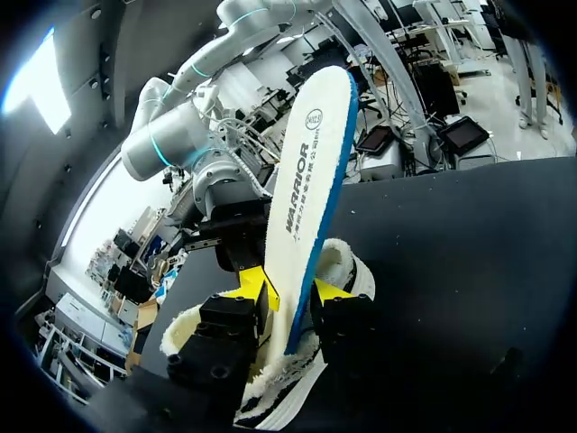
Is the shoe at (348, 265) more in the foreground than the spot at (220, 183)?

Yep

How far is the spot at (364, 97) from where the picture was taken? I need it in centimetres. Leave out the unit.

199.6

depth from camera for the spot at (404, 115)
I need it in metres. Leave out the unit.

0.974

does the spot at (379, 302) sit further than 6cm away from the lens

Yep

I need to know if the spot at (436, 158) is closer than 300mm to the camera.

Nope

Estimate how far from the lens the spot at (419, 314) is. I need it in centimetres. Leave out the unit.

11.4

